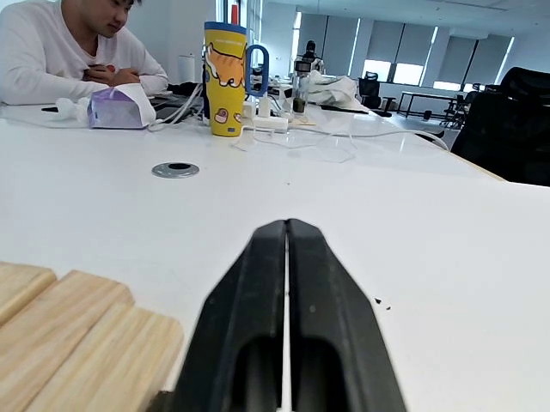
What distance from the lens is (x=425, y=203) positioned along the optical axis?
33.2cm

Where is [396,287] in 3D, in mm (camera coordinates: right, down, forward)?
(85, 49, 188)

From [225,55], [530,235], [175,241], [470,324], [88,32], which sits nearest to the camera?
[470,324]

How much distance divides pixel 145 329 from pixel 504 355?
0.190 m

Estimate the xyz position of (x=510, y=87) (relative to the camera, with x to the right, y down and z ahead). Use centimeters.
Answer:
(114.9, -65.5, 127.8)

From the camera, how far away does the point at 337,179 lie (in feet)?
1.266

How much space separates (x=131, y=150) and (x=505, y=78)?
5.675 ft

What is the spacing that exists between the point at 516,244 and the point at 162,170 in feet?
1.347

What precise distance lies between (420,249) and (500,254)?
0.077 metres

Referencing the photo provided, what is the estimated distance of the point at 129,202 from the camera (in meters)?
0.260

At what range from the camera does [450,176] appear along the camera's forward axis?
45.3 centimetres

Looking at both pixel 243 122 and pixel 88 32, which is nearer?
pixel 243 122

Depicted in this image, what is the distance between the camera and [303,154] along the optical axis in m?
0.506

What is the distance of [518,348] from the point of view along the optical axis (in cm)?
15.2

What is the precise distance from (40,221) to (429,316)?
30.6 centimetres

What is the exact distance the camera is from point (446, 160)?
1.814ft

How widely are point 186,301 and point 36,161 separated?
343 millimetres

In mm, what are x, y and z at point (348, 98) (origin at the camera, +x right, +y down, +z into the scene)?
(367, -640, 1386)

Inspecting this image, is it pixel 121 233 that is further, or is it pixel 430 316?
pixel 121 233

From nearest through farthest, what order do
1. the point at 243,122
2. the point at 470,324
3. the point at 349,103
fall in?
the point at 470,324
the point at 243,122
the point at 349,103

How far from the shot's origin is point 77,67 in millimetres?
909

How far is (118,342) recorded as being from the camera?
0.328 feet

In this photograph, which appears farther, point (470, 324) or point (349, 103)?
point (349, 103)
